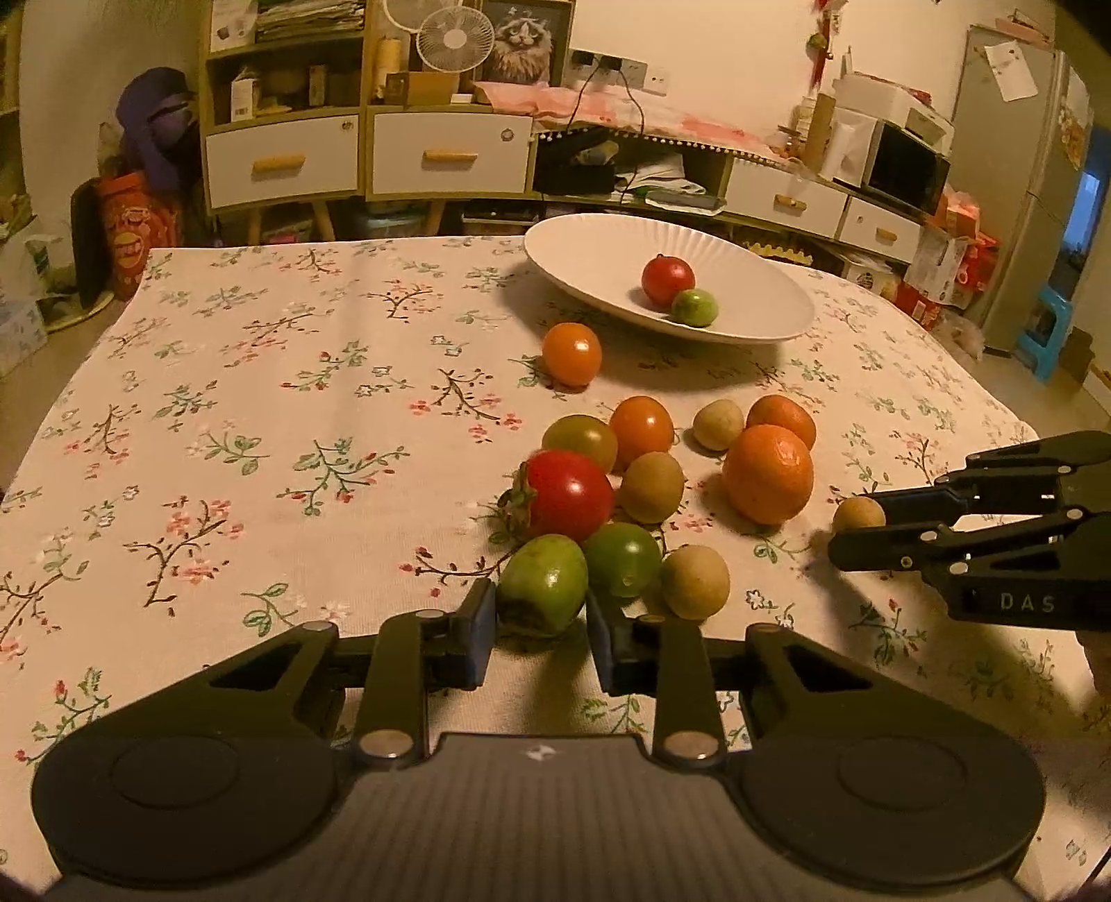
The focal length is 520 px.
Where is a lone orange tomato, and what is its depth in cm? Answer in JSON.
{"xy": [571, 354], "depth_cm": 26.2}
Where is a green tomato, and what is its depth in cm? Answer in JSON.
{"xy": [544, 583], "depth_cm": 14.5}
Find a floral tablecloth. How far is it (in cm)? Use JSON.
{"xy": [244, 430], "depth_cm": 21.7}
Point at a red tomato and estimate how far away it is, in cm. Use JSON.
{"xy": [667, 279], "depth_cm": 33.7}
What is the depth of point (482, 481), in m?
0.216
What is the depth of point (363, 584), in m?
0.172
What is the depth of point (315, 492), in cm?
19.8
